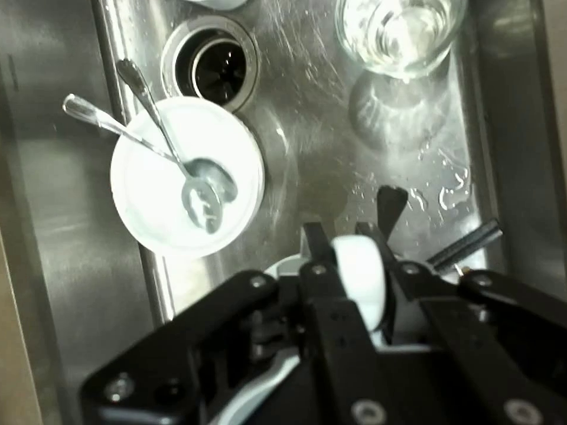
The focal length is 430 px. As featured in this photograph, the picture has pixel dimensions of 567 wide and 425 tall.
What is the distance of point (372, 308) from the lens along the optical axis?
0.424 ft

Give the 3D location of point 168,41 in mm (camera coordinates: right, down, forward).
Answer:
(-124, -185, 463)

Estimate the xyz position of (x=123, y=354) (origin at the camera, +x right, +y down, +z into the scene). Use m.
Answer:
(-0.034, 0.030, 0.091)

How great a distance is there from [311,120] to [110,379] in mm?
405

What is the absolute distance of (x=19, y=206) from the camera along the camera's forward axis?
37.1 centimetres

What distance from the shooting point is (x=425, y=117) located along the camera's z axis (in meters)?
0.423

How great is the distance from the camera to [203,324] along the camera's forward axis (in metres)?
0.101

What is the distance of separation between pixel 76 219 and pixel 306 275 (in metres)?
0.374

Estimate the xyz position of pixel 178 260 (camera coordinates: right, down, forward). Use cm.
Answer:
(-12.7, 5.7, 51.5)

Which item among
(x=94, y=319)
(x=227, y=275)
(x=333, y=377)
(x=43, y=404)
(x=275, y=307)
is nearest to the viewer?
(x=333, y=377)

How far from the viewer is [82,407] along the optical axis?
2.97 inches

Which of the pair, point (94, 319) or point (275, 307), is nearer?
point (275, 307)

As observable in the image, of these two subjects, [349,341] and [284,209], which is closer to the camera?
[349,341]

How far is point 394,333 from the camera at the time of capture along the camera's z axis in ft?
0.399

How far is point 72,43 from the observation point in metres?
0.451

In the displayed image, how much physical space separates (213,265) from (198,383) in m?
0.427

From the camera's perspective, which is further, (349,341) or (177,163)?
(177,163)

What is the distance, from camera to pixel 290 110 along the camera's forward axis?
1.548 ft

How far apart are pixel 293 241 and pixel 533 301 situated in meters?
0.376

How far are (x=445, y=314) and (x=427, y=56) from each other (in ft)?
1.047

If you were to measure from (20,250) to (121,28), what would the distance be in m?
0.276

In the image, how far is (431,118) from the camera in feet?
1.382

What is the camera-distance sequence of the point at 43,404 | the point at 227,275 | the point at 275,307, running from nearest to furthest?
the point at 275,307, the point at 43,404, the point at 227,275
